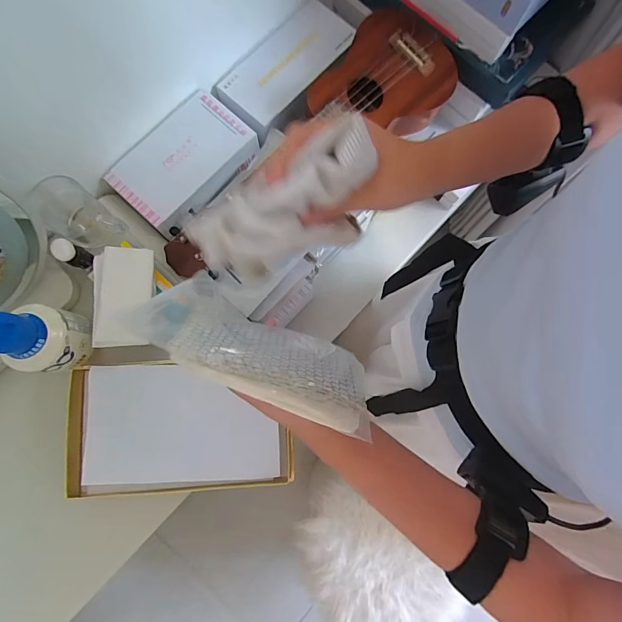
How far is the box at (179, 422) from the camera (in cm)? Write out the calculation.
Edge pixels: (65, 449), (291, 436)
True size ≈ 29.0 cm
Apparent size = √((291 − 65)² + (449 − 436)²) = 226 px
Focal length ≈ 380 px
Distance from the camera = focal length × true size / apparent size = 380 × 29.0 / 226 = 48.8 cm
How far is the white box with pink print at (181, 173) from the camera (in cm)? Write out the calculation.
Edge pixels: (134, 209), (234, 115)
True size ≈ 20.7 cm
Apparent size = √((234 − 134)² + (209 − 115)²) = 137 px
Distance from the camera = focal length × true size / apparent size = 380 × 20.7 / 137 = 57.4 cm
